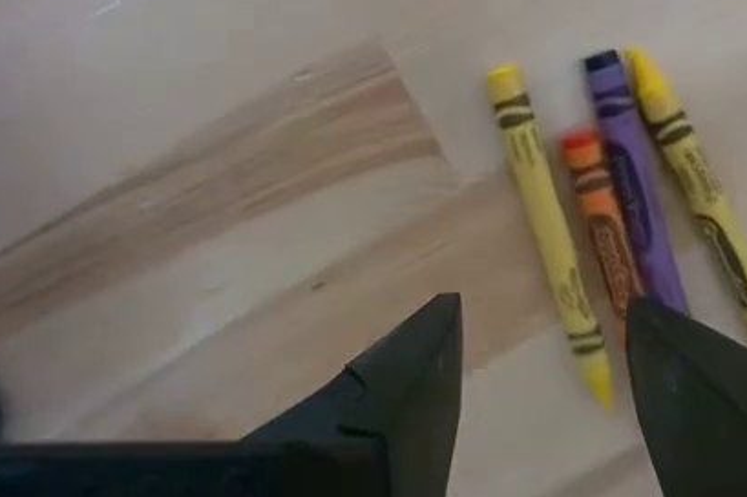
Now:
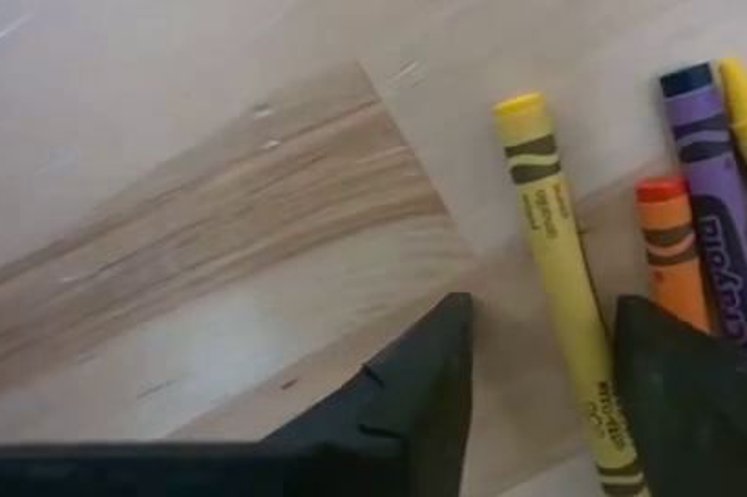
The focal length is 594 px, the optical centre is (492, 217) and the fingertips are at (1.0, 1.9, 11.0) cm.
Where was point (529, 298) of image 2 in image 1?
[506, 214]
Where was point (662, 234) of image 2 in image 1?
[583, 170]
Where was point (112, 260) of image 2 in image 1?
[182, 190]
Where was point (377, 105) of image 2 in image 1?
[392, 71]
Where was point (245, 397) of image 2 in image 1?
[282, 296]
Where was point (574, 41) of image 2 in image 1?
[532, 29]
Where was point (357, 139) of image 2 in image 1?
[373, 98]
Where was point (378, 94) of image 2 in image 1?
[394, 63]
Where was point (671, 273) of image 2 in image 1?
[591, 198]
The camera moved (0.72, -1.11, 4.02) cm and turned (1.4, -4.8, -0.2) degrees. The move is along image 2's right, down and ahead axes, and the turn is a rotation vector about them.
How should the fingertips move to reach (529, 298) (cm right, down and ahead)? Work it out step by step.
In image 1: (506, 214)
Lens distortion: small
Without the rotation = (506, 214) rotated by (-1.4, 4.8, 0.2) degrees = (556, 229)
Shift in y = 229 − 298 = -69 px
Pixels from centre = 229 − 217 = 12 px
Depth = (focal length × move down − pixels from centre × move ahead) ÷ shift = (594 × (-1.11) − 12 × 4.02) ÷ (-69) = (-659.34 − 48.24) ÷ (-69) = -707.58 ÷ (-69) = 10.3 cm
Right of the camera = (x − centre x) × depth ÷ focal length = (529 − 492) × 10.3 ÷ 594 = 0.6 cm
Down from the camera = (y − centre y) × depth ÷ focal length = (298 − 217) × 10.3 ÷ 594 = 1.4 cm
From the fingertips = (right, down, depth) − fingertips = (0.6, 1.4, 10.3) − (1.0, 1.9, 11.0) = (-0.4, -0.5, -0.7) cm
Between the fingers? yes
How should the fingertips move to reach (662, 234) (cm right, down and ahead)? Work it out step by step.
In image 1: (583, 170)
Lens distortion: small
Without the rotation = (583, 170) rotated by (-1.4, 4.8, 0.2) degrees = (635, 184)
Shift in y = 184 − 234 = -50 px
Pixels from centre = 184 − 217 = -33 px
Depth = (focal length × move down − pixels from centre × move ahead) ÷ shift = (594 × (-1.11) − (-33) × 4.02) ÷ (-50) = (-659.34 − (-132.66)) ÷ (-50) = -526.68 ÷ (-50) = 10.5 cm
Right of the camera = (x − centre x) × depth ÷ focal length = (662 − 492) × 10.5 ÷ 594 = 3.0 cm
Down from the camera = (y − centre y) × depth ÷ focal length = (234 − 217) × 10.5 ÷ 594 = 0.3 cm
From the fingertips = (right, down, depth) − fingertips = (3.0, 0.3, 10.5) − (1.0, 1.9, 11.0) = (2.0, -1.6, -0.5) cm
Between the fingers? maybe
